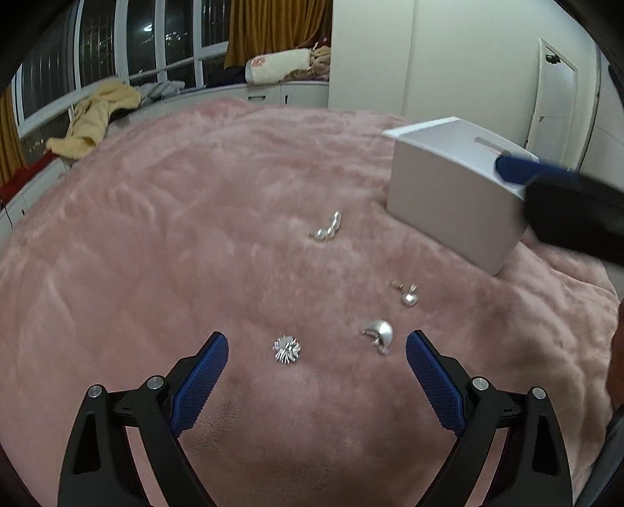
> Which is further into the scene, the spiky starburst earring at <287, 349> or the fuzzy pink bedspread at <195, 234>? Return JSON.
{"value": "fuzzy pink bedspread"}
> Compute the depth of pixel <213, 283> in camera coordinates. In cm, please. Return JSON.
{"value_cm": 18.8}
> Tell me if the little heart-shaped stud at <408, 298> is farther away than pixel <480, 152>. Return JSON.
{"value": false}
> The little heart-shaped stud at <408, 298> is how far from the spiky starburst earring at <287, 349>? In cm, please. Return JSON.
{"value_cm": 10.7}
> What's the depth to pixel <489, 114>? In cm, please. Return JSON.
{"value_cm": 85.7}
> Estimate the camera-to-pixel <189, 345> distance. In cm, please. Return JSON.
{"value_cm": 15.3}
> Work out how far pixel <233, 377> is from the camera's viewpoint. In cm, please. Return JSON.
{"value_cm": 14.4}
